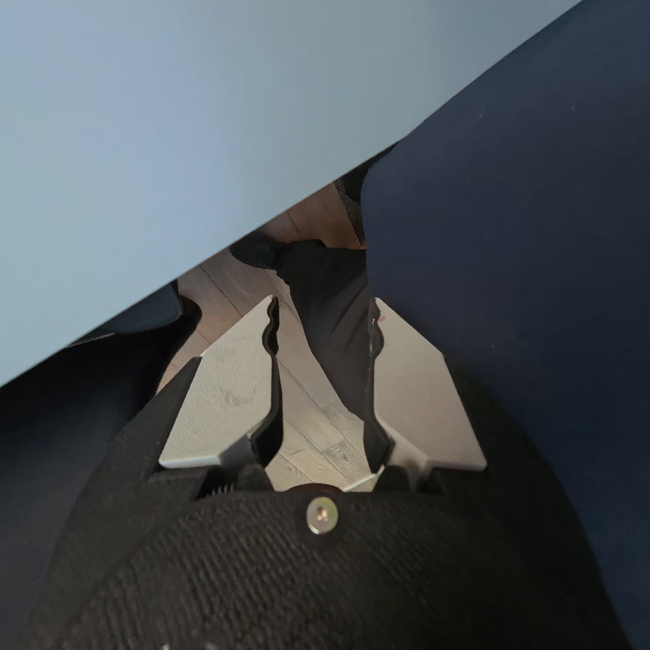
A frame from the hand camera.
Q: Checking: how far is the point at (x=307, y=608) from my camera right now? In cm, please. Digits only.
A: 4.0
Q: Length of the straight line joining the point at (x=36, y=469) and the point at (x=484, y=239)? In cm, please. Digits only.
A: 43.3
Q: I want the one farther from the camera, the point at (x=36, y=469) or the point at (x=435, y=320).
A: point at (x=36, y=469)
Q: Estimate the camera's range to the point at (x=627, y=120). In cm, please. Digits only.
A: 11.7
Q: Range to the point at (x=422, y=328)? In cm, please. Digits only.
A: 15.4
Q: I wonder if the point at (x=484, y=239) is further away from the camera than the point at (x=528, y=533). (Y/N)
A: Y.
